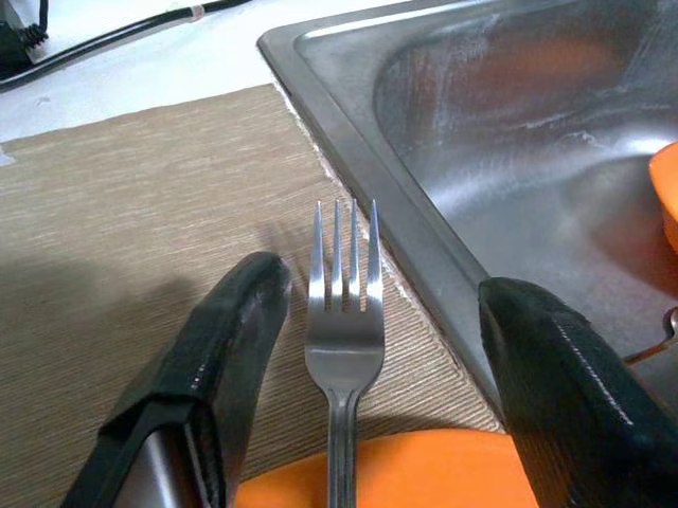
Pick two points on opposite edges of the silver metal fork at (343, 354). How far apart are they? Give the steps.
True size: about 2.5 cm
Opposite edges: (305, 354), (384, 354)
Apparent size = 384 - 305 = 79 px
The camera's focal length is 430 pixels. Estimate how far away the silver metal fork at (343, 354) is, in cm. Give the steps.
Distance from the camera = focal length * true size / apparent size = 430 * 2.5 / 79 = 13.6 cm
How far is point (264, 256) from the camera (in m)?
0.103
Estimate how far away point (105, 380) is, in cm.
15.1
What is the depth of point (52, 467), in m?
0.134
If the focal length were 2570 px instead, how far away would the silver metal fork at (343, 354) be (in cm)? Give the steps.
Distance from the camera = focal length * true size / apparent size = 2570 * 2.5 / 79 = 81.3 cm
